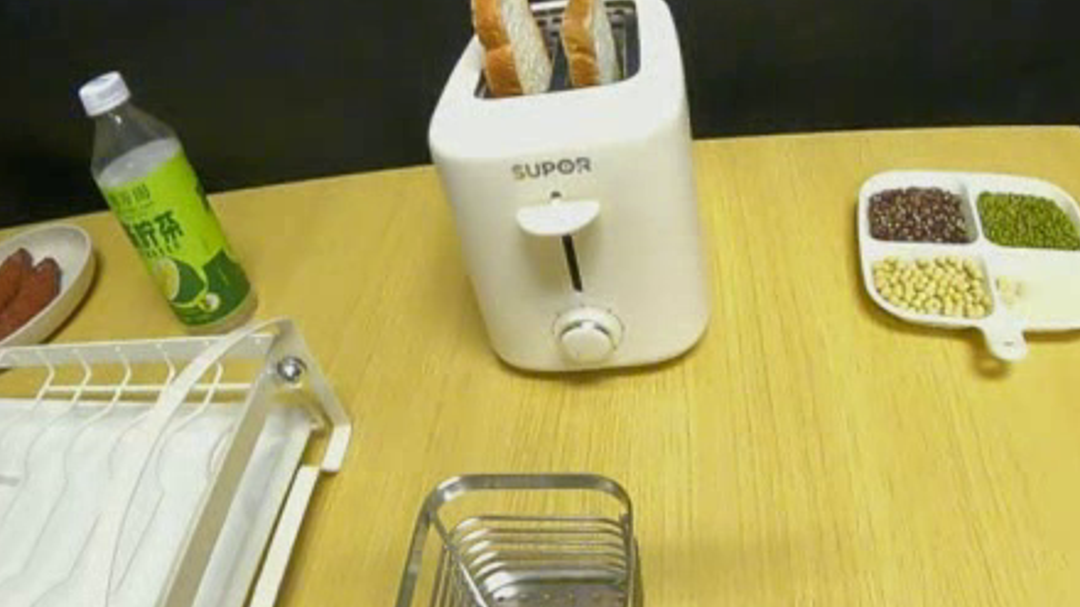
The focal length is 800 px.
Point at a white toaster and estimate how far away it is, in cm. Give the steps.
Position in the image: (568, 163)
Edges: (449, 199), (692, 170)
Size in pixels = sqrt((692 - 449)^2 + (199 - 170)^2) = 245 px
Actual size ≈ 11.2 cm
Distance from the camera = focal length * actual size / size in pixels = 800 * 11.2 / 245 = 36.6 cm
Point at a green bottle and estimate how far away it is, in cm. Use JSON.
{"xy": [141, 168], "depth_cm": 43.6}
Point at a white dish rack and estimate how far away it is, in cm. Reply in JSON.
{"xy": [42, 500], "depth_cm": 41.0}
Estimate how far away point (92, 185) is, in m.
0.76
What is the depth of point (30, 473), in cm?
43.0
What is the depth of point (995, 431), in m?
0.35
